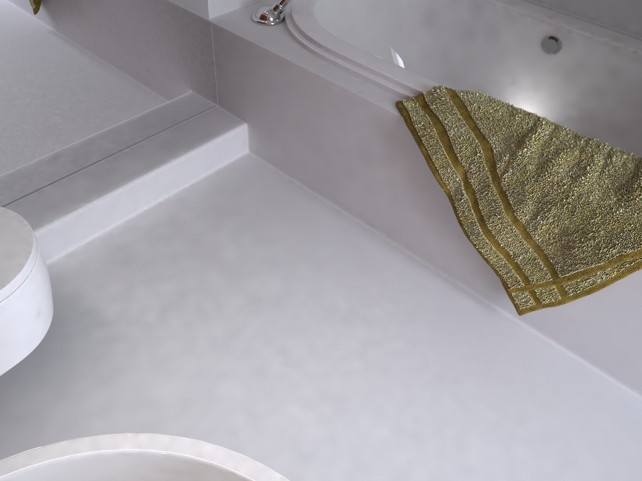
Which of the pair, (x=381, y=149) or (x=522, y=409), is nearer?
(x=522, y=409)

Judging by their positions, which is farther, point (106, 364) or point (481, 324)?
point (481, 324)

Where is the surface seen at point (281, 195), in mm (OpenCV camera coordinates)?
(-140, -157, 1953)

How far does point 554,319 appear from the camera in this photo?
1.52m

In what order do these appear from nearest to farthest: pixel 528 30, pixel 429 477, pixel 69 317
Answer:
pixel 429 477, pixel 69 317, pixel 528 30

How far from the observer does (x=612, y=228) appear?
1.24 meters

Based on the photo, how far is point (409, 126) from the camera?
4.91ft

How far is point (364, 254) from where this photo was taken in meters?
1.77

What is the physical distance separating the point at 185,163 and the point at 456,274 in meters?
0.97

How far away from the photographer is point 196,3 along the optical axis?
1.80 m

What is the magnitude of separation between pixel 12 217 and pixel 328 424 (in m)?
0.86

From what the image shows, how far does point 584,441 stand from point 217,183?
1.38 metres

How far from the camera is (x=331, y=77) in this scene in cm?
165

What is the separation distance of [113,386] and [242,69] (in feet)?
3.61

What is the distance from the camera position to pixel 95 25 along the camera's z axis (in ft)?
5.18

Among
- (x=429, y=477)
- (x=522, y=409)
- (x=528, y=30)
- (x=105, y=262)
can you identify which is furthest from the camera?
(x=528, y=30)

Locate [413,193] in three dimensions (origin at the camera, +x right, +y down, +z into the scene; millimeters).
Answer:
(273, -138, 1643)

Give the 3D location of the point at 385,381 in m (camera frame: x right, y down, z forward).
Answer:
(0.17, 0.37, 1.45)

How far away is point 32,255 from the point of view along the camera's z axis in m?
1.12

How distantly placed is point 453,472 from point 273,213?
3.24ft

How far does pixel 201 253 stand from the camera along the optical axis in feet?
5.69

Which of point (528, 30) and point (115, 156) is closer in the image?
point (115, 156)

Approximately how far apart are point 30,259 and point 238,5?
1.25 meters
